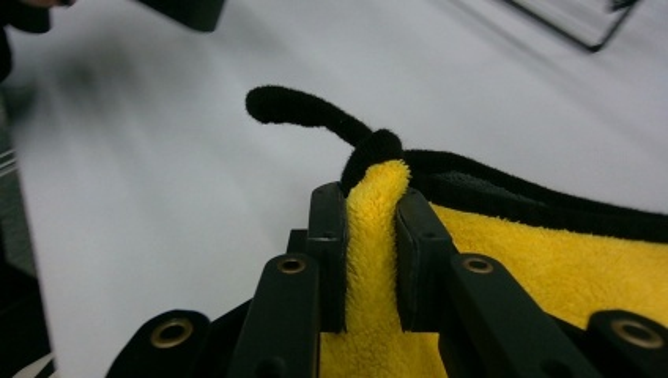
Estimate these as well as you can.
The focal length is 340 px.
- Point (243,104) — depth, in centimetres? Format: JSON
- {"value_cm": 21.3}
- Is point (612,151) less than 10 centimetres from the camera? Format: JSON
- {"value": false}
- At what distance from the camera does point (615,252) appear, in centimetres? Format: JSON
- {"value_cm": 13.8}
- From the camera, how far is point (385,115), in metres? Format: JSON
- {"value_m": 0.201}
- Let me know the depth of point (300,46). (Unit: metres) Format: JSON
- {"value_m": 0.236}
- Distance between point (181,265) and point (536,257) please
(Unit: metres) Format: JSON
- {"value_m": 0.155}
